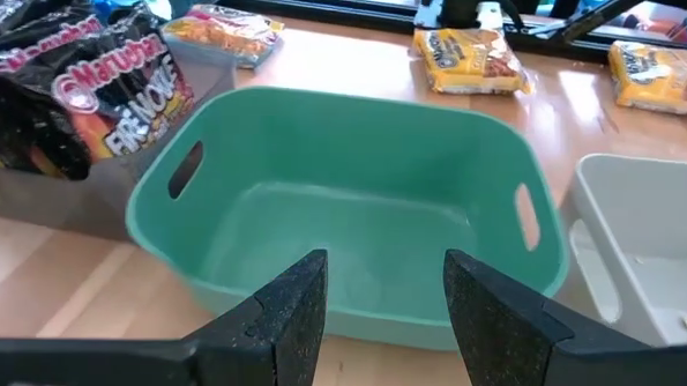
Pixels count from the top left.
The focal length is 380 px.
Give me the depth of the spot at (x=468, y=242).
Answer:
Somewhere near 27.0 centimetres.
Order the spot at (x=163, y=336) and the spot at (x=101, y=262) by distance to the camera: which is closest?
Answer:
The nearer one is the spot at (x=163, y=336).
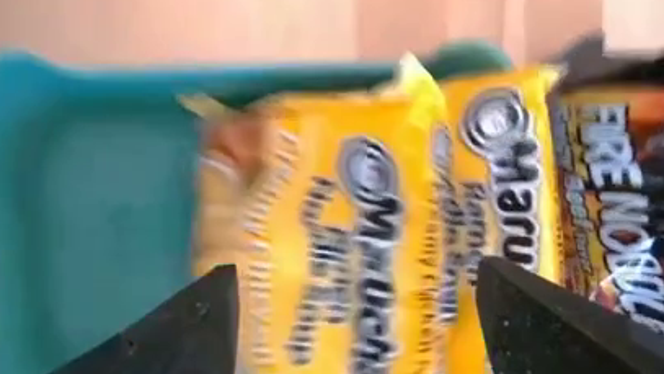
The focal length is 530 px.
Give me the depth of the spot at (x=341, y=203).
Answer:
Somewhere near 17.2 centimetres.
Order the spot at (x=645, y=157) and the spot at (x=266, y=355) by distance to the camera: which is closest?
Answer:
The nearer one is the spot at (x=266, y=355).
